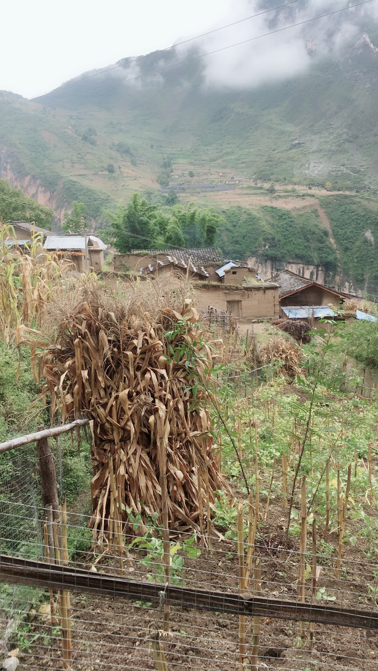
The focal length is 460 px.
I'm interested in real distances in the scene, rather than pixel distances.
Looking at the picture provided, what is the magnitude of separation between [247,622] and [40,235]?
21.2ft

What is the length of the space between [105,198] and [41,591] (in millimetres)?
77296

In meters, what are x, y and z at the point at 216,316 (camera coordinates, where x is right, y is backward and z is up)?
(0.87, -14.87, 0.63)

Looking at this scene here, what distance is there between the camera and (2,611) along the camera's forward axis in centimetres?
237

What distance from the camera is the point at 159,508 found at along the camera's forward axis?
326 cm

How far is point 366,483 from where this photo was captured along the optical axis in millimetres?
4367

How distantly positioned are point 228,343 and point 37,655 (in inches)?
396

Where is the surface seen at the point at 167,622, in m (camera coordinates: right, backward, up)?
(-0.11, -2.26, -1.41)

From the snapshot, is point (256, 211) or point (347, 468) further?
point (256, 211)

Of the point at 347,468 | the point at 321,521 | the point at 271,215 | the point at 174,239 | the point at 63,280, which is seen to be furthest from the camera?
the point at 271,215

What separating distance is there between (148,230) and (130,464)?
130 feet

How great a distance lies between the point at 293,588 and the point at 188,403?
1386 millimetres

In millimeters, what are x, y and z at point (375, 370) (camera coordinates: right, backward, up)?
(5416, -13398, -1022)

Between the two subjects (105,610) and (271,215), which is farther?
(271,215)

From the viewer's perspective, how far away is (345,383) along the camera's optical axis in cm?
1062

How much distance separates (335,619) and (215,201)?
81005mm

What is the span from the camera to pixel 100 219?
6619 cm

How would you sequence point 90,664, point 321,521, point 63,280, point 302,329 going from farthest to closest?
1. point 302,329
2. point 63,280
3. point 321,521
4. point 90,664

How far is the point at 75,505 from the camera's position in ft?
12.2

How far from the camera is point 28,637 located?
8.01 feet

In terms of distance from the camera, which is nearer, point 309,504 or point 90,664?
point 90,664

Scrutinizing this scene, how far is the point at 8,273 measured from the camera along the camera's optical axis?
5.84 m

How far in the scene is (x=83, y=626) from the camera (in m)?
2.53
